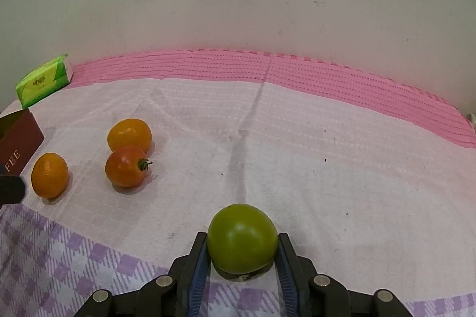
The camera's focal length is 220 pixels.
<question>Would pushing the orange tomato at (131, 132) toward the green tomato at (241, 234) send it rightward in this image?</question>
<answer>yes</answer>
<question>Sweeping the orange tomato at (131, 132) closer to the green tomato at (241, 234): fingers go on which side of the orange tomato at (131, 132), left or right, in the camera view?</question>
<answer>left</answer>
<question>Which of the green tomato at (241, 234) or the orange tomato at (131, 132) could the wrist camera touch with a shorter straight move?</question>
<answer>the green tomato</answer>
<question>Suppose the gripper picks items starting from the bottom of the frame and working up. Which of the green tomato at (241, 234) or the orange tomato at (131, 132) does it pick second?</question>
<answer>the orange tomato</answer>
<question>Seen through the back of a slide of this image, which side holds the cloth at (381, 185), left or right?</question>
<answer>left</answer>
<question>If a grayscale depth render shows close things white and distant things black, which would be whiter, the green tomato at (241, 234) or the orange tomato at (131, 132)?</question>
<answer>the green tomato</answer>
